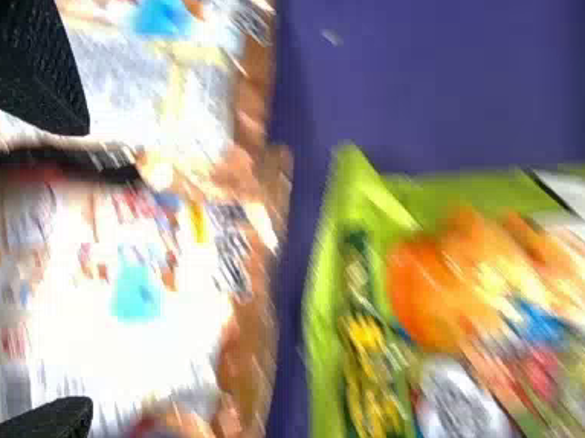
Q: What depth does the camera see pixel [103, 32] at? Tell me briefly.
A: About 31.7 centimeters.
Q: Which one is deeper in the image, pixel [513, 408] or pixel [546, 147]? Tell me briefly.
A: Pixel [546, 147], it's more distant.
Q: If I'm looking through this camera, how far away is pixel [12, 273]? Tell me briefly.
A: Looks like 31.0 centimeters.
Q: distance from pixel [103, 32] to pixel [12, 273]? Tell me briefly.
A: That's roughly 13.1 centimeters.
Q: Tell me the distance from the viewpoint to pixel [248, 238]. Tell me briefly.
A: The depth is 31.2 centimeters.
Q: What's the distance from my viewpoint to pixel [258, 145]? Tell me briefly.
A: Its depth is about 30.8 centimeters.
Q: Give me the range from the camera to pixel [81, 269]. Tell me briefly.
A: Pixel [81, 269] sits about 30.5 centimeters away.
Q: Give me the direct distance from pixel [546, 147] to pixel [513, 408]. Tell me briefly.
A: Best guess: 14.7 centimeters.
